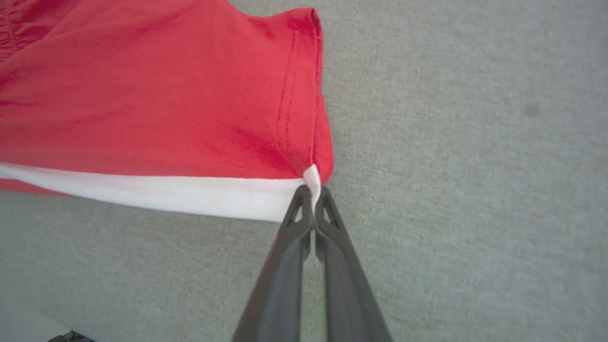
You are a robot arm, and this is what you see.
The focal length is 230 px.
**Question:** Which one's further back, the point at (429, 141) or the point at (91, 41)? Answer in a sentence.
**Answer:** It would be the point at (91, 41).

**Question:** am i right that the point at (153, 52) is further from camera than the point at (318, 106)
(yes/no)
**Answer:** yes

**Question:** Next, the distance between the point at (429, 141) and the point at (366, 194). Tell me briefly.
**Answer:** Roughly 2.0 inches.

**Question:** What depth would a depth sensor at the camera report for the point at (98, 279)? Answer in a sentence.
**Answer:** It's roughly 6.5 inches from the lens.

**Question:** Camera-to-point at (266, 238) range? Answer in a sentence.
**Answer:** I'd estimate 5.8 inches.

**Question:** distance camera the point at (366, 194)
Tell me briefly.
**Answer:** 5.5 inches or so.

